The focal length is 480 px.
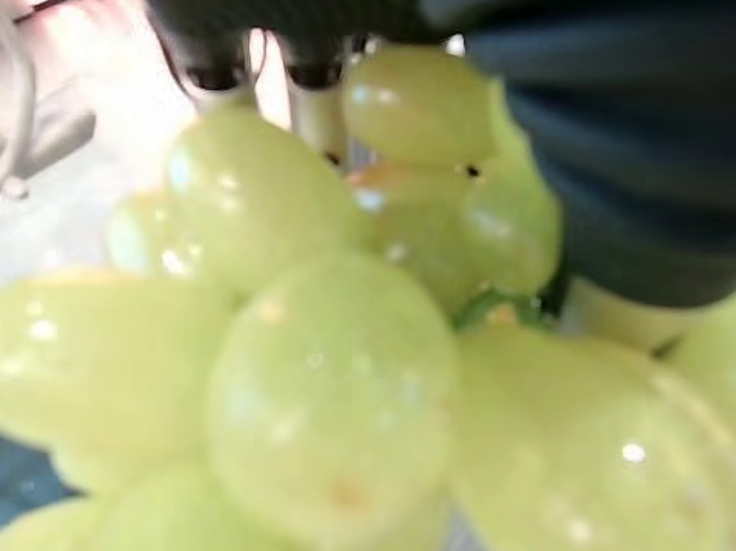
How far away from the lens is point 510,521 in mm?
65

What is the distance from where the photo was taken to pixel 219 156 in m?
0.072

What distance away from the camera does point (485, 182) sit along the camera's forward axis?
0.266ft

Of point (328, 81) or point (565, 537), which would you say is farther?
point (328, 81)

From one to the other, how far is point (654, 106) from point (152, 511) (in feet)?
0.251

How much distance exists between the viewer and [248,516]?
2.37 inches

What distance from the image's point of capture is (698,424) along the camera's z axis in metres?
0.064

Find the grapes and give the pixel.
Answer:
(338, 395)

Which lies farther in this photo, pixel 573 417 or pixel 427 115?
pixel 427 115

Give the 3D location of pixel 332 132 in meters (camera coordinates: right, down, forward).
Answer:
(-0.008, -0.032, 0.107)

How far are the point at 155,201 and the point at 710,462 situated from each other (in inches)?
3.55

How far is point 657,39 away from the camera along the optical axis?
1.96 inches

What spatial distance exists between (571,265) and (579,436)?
2.3cm

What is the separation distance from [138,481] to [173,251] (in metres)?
0.034

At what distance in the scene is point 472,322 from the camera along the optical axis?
82 millimetres

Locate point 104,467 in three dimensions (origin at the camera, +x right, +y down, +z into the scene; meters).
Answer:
(-0.037, 0.027, 0.066)

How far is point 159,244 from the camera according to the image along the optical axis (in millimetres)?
77
